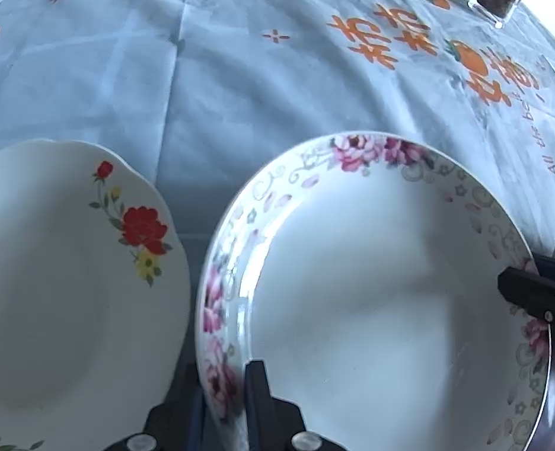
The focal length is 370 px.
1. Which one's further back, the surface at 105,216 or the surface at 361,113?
the surface at 361,113
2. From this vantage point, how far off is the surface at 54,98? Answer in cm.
21.3 cm
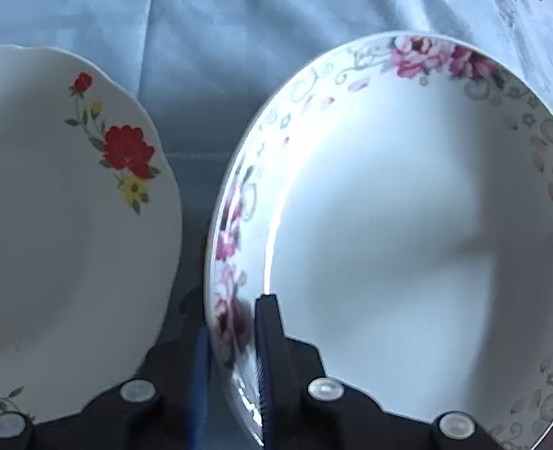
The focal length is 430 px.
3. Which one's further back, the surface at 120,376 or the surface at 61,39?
the surface at 61,39
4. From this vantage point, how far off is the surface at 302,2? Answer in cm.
22.2 cm
